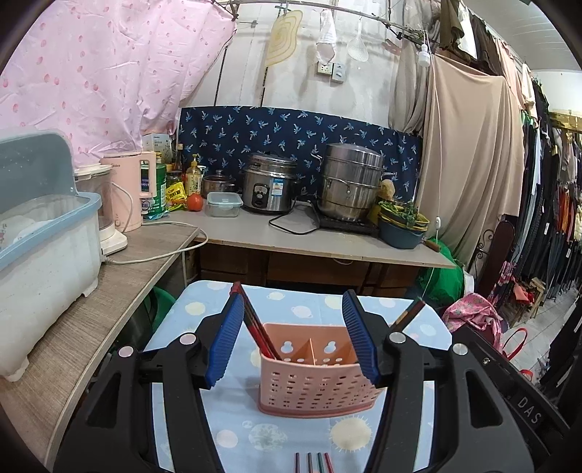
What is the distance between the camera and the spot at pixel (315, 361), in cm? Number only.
28.0

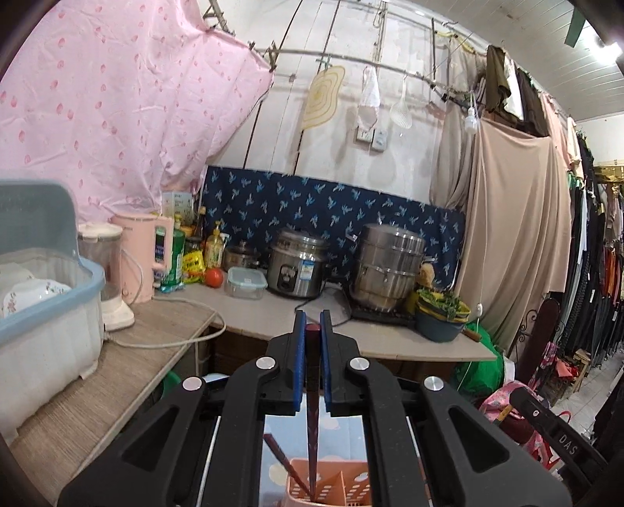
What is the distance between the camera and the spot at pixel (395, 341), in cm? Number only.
75.9

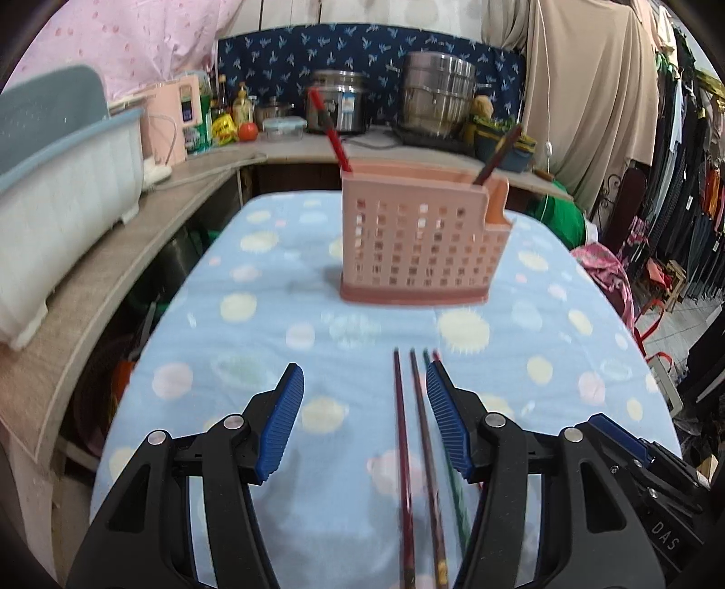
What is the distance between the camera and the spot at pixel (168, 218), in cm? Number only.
32.9

